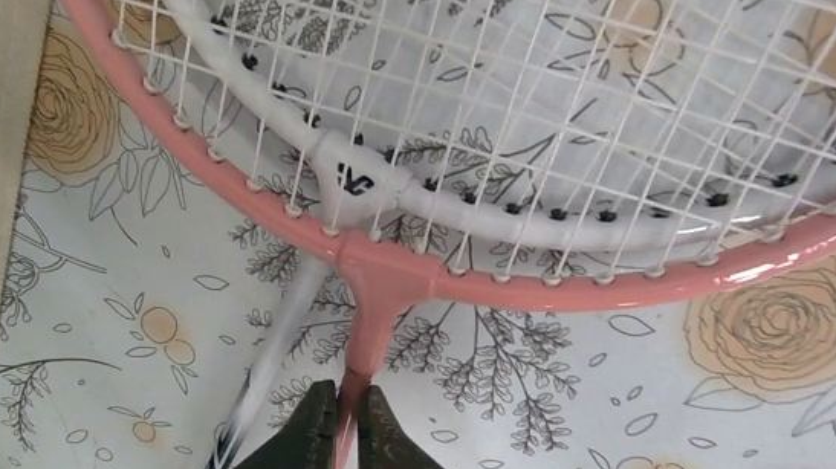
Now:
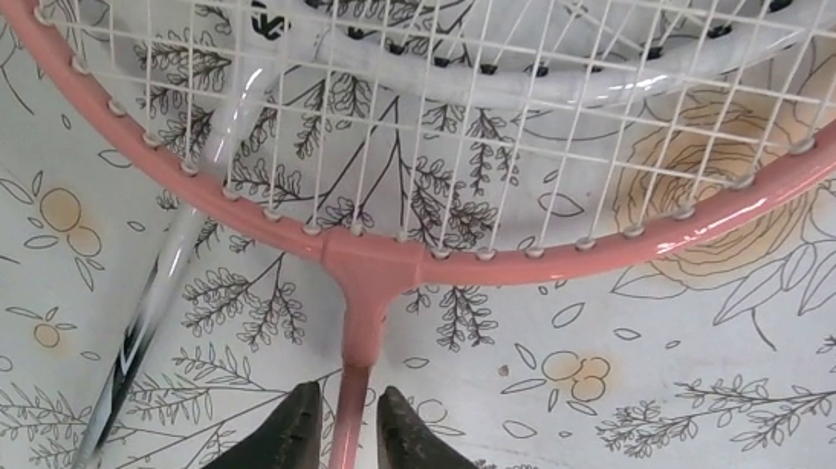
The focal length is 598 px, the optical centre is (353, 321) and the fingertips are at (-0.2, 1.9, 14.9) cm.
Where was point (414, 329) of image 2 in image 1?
[489, 434]
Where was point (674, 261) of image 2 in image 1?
[748, 377]
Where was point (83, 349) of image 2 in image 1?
[176, 444]
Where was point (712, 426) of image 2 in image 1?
out of view
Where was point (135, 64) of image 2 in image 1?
[228, 205]
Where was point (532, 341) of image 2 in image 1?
[606, 447]
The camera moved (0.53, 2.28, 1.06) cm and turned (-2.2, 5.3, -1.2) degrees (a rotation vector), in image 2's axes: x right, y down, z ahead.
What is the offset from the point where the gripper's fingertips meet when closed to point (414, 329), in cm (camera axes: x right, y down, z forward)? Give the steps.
In image 1: (489, 434)
Lens distortion: small
Corrected for the turn = (489, 434) rotated by (2.2, -5.3, 1.2) degrees = (429, 411)
Shift in y = 411 − 329 = 82 px
Pixels from centre = 411 − 321 = 90 px
Depth = (focal length × move down − pixels from centre × move ahead) ÷ shift = (598 × 2.28 − 90 × 1.06) ÷ 82 = (1363.44 − 95.4) ÷ 82 = 1268.04 ÷ 82 = 15.5 cm
Right of the camera = (x − centre x) × depth ÷ focal length = (414 − 353) × 15.5 ÷ 598 = 1.6 cm
Down from the camera = (y − centre y) × depth ÷ focal length = (329 − 321) × 15.5 ÷ 598 = 0.2 cm
From the fingertips = (right, down, depth) − fingertips = (1.6, 0.2, 15.5) − (-0.2, 1.9, 14.9) = (1.8, -1.7, 0.6) cm
Would the fingertips close on that exact spot? no
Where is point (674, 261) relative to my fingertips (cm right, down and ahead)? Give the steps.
In image 1: (748, 377)
Lens distortion: small
Corrected for the turn = (748, 377) rotated by (2.2, -5.3, 1.2) degrees = (671, 359)
Shift in y = 359 − 261 = 98 px
Pixels from centre = 359 − 321 = 38 px
Depth = (focal length × move down − pixels from centre × move ahead) ÷ shift = (598 × 2.28 − 38 × 1.06) ÷ 98 = (1363.44 − 40.28) ÷ 98 = 1323.16 ÷ 98 = 13.5 cm
Right of the camera = (x − centre x) × depth ÷ focal length = (674 − 353) × 13.5 ÷ 598 = 7.2 cm
Down from the camera = (y − centre y) × depth ÷ focal length = (261 − 321) × 13.5 ÷ 598 = -1.4 cm
From the fingertips = (right, down, depth) − fingertips = (7.2, -1.4, 13.5) − (-0.2, 1.9, 14.9) = (7.4, -3.3, -1.4) cm
Would the fingertips close on that exact spot? no
